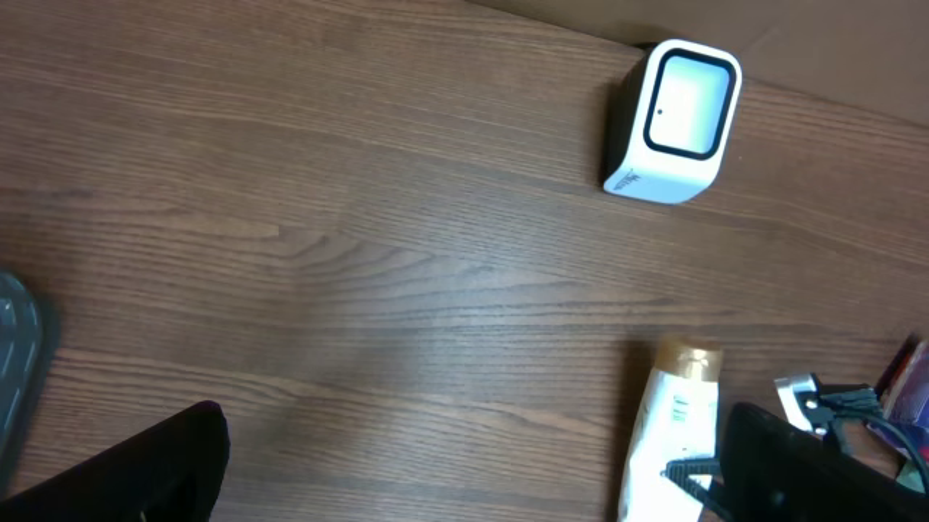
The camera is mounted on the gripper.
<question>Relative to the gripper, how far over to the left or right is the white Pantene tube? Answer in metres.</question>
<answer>0.17 m right</answer>
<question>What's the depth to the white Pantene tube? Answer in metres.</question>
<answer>0.39 m</answer>
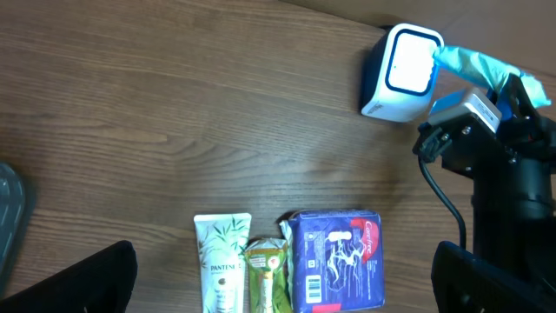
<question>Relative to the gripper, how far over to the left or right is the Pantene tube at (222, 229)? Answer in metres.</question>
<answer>0.08 m left</answer>
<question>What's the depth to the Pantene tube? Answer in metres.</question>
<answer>0.38 m</answer>
